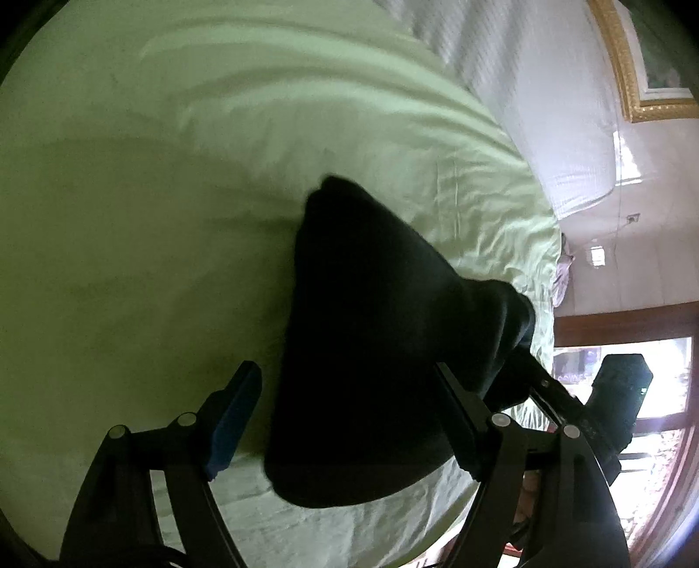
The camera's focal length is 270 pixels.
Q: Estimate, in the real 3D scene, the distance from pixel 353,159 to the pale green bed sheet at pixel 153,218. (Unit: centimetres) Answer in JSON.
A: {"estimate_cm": 16.1}
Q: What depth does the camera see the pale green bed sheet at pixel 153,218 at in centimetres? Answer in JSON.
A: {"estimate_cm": 10.8}
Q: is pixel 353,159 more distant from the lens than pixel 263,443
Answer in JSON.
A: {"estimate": true}
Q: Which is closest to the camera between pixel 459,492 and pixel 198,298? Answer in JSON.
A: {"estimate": "pixel 198,298"}
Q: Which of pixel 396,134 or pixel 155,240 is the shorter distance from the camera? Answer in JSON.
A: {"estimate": "pixel 155,240"}
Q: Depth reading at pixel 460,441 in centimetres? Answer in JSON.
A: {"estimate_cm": 7.5}
